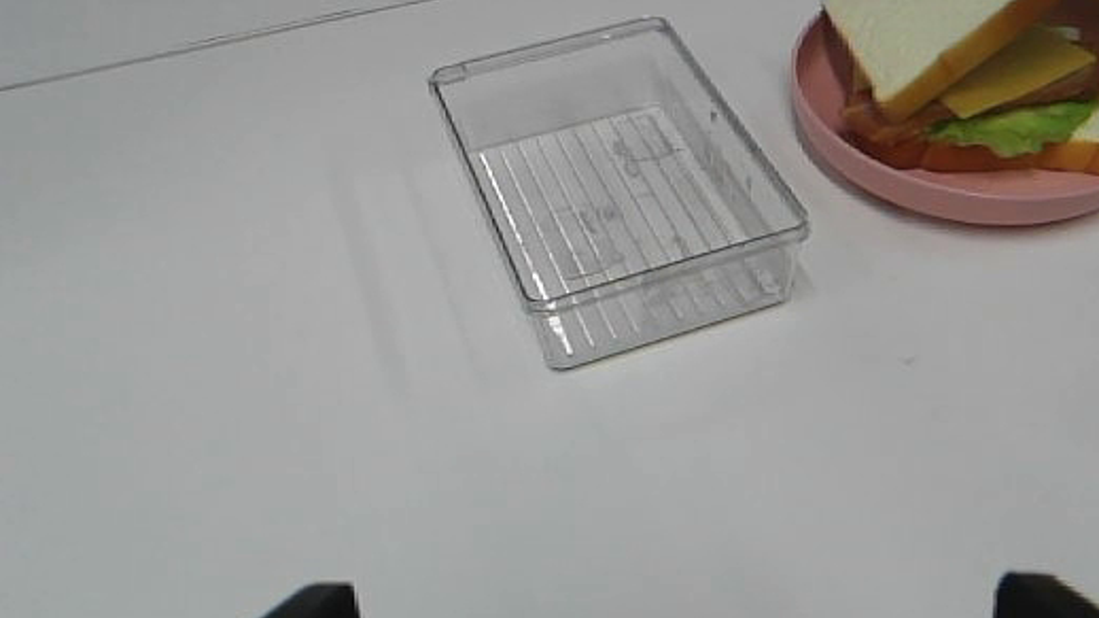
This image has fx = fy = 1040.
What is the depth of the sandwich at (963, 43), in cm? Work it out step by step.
Actual size ≈ 13.6 cm
Edges: (845, 43), (1093, 43)
Size in pixels = 1093 − 845 = 248 px
Depth = focal length × actual size / size in pixels = 1040 × 13.6 / 248 = 57.0 cm
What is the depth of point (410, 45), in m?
0.653
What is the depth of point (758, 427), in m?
0.452
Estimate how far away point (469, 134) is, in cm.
57.7
